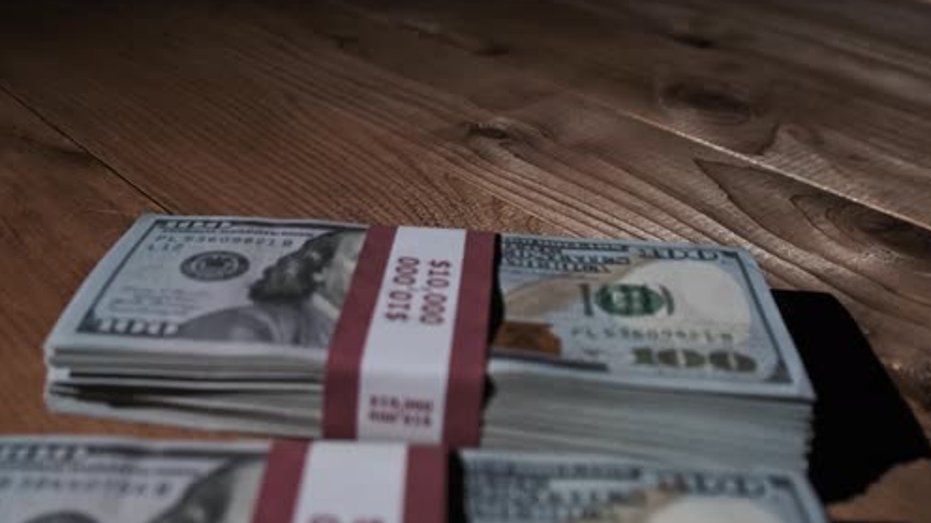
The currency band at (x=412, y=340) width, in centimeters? 3.1 centimeters
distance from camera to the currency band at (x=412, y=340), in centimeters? 33.6 centimeters
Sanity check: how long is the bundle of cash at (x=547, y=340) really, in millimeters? 154 millimeters
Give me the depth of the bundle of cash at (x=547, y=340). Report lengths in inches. 13.4 inches
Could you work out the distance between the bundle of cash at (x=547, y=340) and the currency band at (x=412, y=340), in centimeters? 2.8 centimeters
